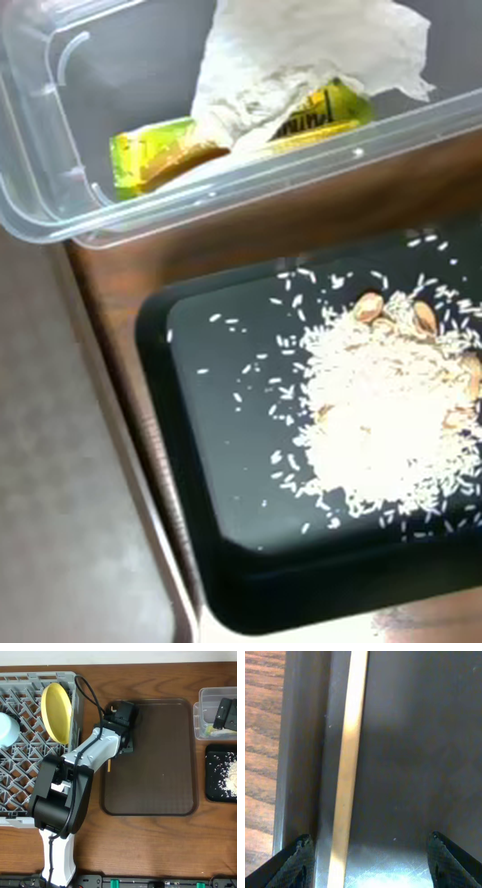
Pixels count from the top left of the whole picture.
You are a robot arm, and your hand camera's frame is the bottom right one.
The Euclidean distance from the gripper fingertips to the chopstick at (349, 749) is 43 mm.
